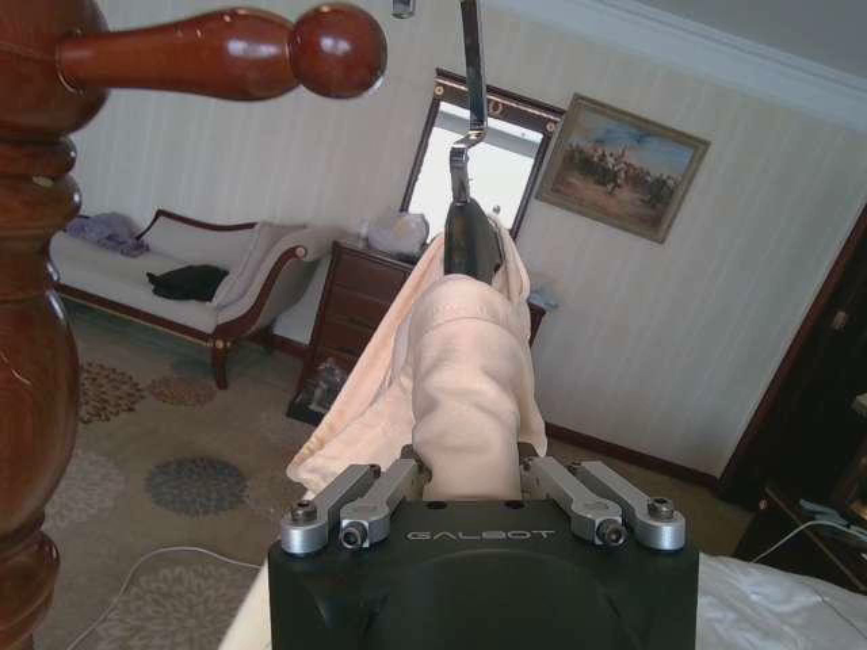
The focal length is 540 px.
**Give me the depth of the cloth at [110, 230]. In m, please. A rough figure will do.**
Depth: 3.07 meters.

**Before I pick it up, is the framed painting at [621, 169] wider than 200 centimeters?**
no

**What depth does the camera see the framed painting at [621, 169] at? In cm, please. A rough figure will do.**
It's about 308 centimeters away.

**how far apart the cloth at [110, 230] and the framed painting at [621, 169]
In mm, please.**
I get 2977 millimeters.

